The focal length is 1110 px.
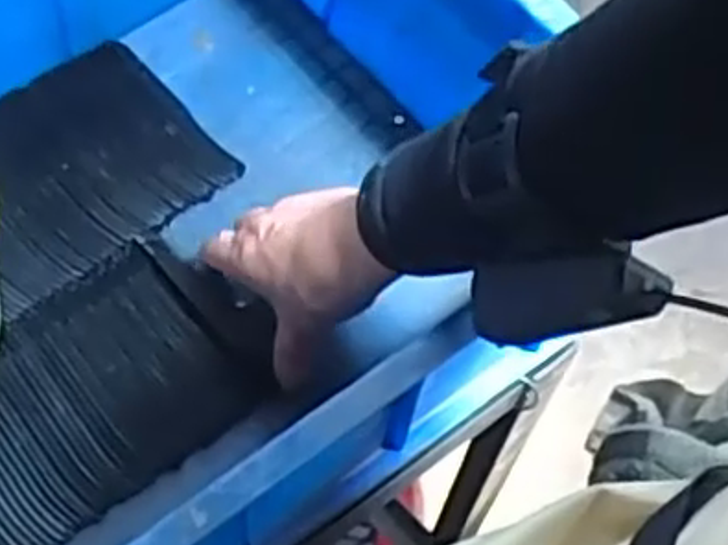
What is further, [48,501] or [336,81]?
[336,81]

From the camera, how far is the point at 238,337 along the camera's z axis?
615mm

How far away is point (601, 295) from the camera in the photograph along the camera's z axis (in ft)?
1.332

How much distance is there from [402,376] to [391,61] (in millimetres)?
274

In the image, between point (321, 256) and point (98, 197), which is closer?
point (321, 256)

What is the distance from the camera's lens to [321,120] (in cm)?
68.9

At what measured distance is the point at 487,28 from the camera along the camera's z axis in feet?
1.918

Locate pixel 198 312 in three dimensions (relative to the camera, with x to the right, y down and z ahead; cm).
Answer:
(-9.4, 2.2, 62.2)

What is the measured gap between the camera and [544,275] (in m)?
0.422

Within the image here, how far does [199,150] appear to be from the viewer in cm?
67.1

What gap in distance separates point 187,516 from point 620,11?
0.778 ft

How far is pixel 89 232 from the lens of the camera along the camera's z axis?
2.097 feet

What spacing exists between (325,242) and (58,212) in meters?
0.207

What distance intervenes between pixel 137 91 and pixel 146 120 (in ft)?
0.074

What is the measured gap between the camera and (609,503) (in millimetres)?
390

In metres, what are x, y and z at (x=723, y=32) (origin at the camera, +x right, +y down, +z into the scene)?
(0.099, -0.067, 0.329)

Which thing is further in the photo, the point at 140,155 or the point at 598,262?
the point at 140,155

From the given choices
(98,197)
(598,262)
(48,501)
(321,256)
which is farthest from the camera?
(98,197)

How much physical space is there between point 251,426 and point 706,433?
0.741 feet

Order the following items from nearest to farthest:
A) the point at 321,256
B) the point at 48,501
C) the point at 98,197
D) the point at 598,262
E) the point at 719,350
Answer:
the point at 598,262 < the point at 321,256 < the point at 48,501 < the point at 98,197 < the point at 719,350

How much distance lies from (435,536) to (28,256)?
1.683 feet

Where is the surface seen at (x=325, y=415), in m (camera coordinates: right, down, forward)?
(-0.016, 0.057, 0.446)

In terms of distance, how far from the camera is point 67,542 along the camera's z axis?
0.556 metres
